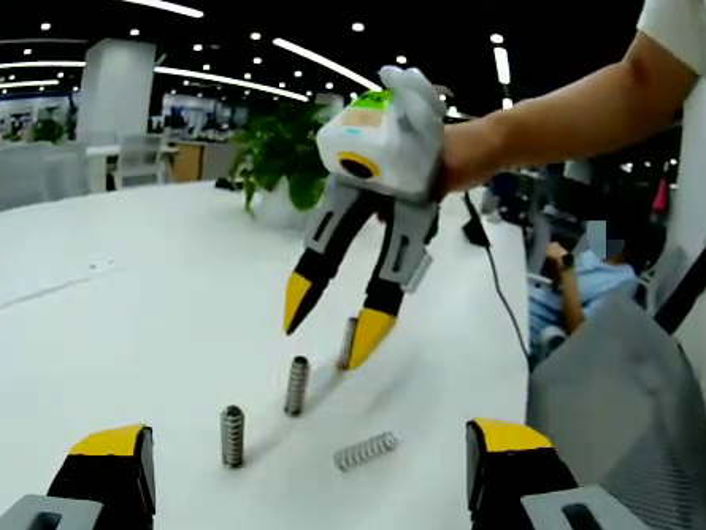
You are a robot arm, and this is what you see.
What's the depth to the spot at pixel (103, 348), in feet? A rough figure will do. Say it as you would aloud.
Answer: one foot
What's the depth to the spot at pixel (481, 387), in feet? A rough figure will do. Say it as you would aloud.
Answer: one foot
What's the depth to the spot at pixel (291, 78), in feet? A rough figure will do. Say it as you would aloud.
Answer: eighteen feet
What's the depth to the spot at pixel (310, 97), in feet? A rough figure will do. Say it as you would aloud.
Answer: eighteen feet
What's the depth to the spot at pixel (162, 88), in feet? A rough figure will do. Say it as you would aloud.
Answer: fifteen feet
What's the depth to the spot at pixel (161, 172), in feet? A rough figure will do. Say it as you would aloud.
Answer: nine feet
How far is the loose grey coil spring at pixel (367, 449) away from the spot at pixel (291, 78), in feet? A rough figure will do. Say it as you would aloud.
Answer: twenty-one feet
